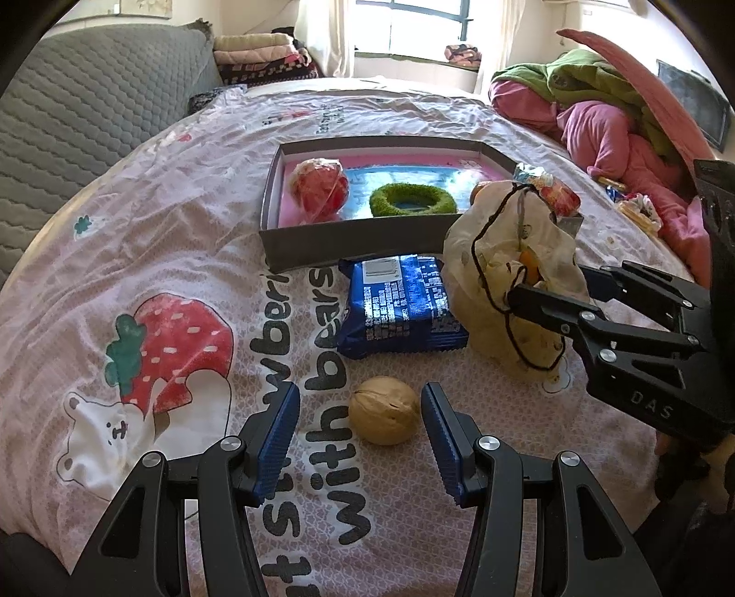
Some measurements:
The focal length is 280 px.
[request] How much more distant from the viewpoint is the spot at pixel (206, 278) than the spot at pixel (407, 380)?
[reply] Roughly 3.8 cm.
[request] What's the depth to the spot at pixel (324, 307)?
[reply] Roughly 17.0 cm.
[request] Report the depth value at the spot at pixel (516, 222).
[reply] Roughly 13.3 cm.
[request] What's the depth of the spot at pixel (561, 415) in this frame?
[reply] Roughly 12.9 cm.
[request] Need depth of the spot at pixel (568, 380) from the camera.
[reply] Roughly 14.5 cm.
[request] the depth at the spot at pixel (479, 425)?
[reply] Roughly 13.0 cm.
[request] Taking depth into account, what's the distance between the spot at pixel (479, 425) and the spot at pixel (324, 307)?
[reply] Roughly 11.1 cm.
